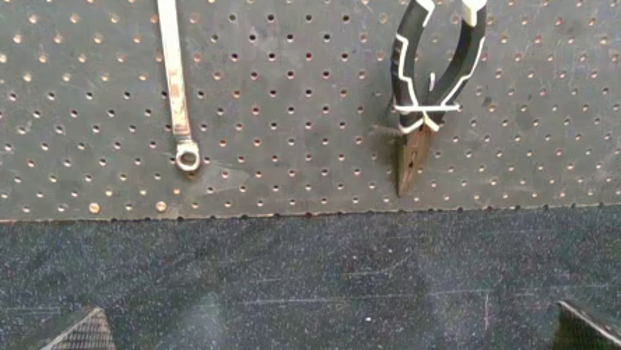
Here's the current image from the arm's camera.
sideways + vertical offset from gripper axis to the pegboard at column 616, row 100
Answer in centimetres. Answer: Right by 21.8 centimetres / down by 3.9 centimetres
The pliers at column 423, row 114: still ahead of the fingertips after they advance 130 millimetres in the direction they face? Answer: Yes
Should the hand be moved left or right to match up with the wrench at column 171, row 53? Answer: Left
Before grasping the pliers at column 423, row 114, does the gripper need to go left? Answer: No
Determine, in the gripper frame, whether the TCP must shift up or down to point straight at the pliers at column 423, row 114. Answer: Down
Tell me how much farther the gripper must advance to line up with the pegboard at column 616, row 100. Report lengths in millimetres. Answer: About 287 millimetres
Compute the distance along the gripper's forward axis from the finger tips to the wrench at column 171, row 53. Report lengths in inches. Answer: About 9.2 inches
